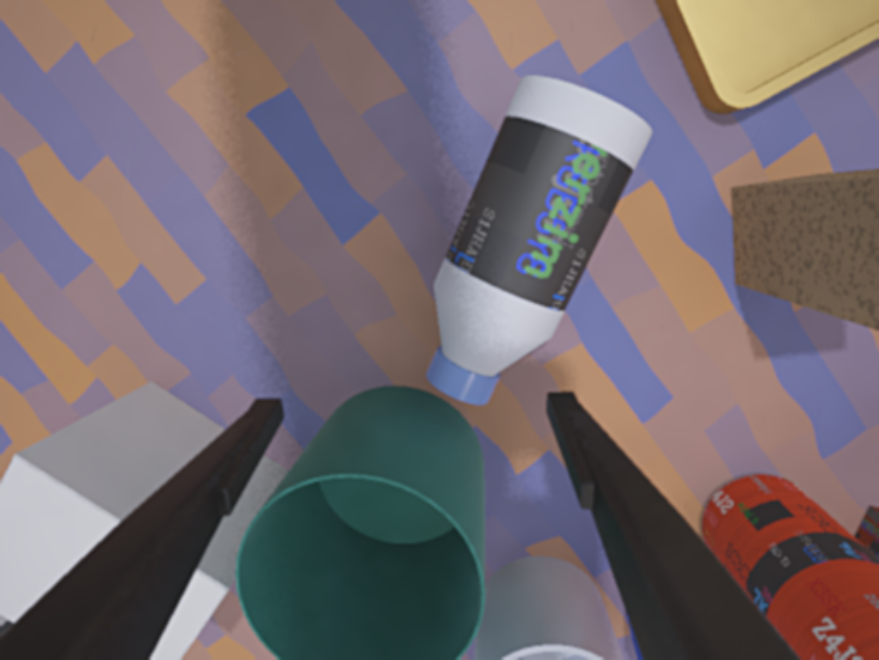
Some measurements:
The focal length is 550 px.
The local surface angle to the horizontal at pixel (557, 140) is 14 deg.
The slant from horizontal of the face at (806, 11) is 0 deg.
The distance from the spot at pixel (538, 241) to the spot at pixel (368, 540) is 0.185 m.
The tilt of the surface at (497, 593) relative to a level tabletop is 87 deg.
